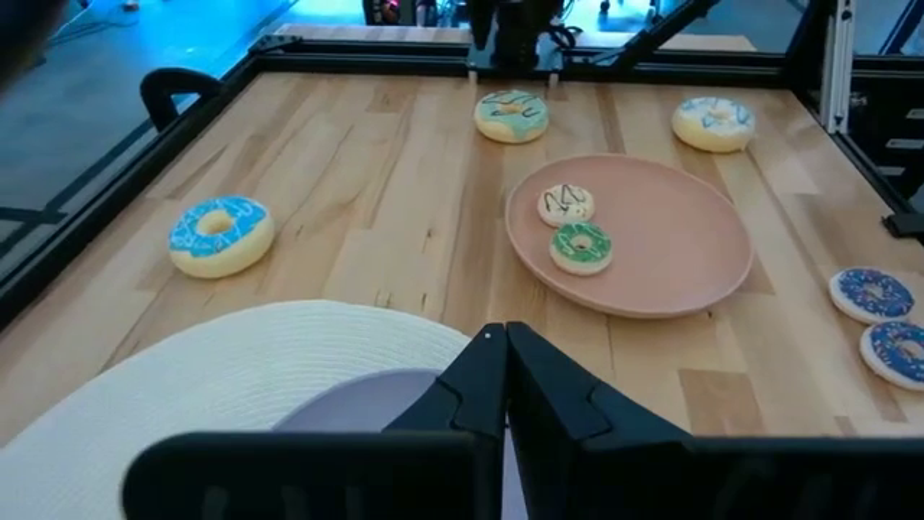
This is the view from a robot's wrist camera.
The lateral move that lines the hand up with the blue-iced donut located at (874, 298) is twenty-nine centimetres to the right.
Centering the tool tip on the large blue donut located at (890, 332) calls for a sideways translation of twenty-eight centimetres to the right.
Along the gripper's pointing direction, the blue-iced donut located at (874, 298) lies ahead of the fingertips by twenty-one centimetres.
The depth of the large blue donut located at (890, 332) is thirty-one centimetres.
